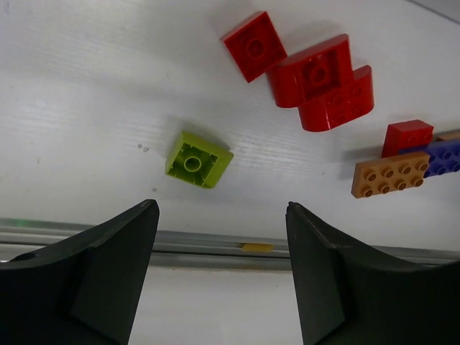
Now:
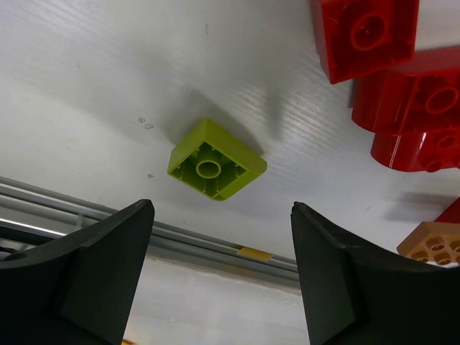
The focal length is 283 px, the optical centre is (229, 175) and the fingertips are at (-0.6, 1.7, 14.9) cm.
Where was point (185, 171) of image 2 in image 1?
[177, 170]
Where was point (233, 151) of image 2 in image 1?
[206, 146]
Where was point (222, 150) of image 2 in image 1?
[197, 146]
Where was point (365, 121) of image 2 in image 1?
[283, 103]
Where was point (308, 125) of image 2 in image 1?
[251, 118]
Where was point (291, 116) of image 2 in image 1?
[238, 115]
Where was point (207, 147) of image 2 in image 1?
[188, 149]
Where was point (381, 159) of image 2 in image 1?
[308, 127]
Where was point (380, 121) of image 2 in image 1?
[290, 98]
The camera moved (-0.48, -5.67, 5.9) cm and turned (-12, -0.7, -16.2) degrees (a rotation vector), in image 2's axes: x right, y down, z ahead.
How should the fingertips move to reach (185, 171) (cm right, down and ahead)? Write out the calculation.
In image 1: (177, 170)
Lens distortion: small
Corrected for the turn = (177, 170) rotated by (12, 0.7, 16.2) degrees = (191, 96)
Parallax in y = 96 - 171 = -75 px
Pixels from centre = 96 - 175 = -79 px
Depth = (focal length * move down - pixels from centre * move ahead) / parallax = (283 * (-5.67) - (-79) * 5.9) / (-75) = (-1604.61 - (-466.1)) / (-75) = -1138.51 / (-75) = 15.2 cm
Right of the camera = (x - centre x) * depth / focal length = (185 - 229) * 15.2 / 283 = -2.4 cm
Down from the camera = (y - centre y) * depth / focal length = (171 - 175) * 15.2 / 283 = -0.2 cm
Offset = (right, down, depth) - fingertips = (-2.4, -0.2, 15.2) - (-0.6, 1.7, 14.9) = (-1.8, -1.9, 0.3) cm
If I closed now, would that point be between the fingertips? no
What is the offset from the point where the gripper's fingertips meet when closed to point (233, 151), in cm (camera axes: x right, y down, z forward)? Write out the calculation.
In image 1: (206, 146)
Lens distortion: small
Corrected for the turn = (206, 146) rotated by (12, 0.7, 16.2) degrees = (226, 80)
Parallax in y = 80 - 151 = -71 px
Pixels from centre = 80 - 175 = -95 px
Depth = (focal length * move down - pixels from centre * move ahead) / parallax = (283 * (-5.67) - (-95) * 5.9) / (-71) = (-1604.61 - (-560.5)) / (-71) = -1044.11 / (-71) = 14.7 cm
Right of the camera = (x - centre x) * depth / focal length = (233 - 229) * 14.7 / 283 = 0.2 cm
Down from the camera = (y - centre y) * depth / focal length = (151 - 175) * 14.7 / 283 = -1.2 cm
Offset = (right, down, depth) - fingertips = (0.2, -1.2, 14.7) - (-0.6, 1.7, 14.9) = (0.8, -2.9, -0.2) cm
If I closed now, would that point be between the fingertips? no
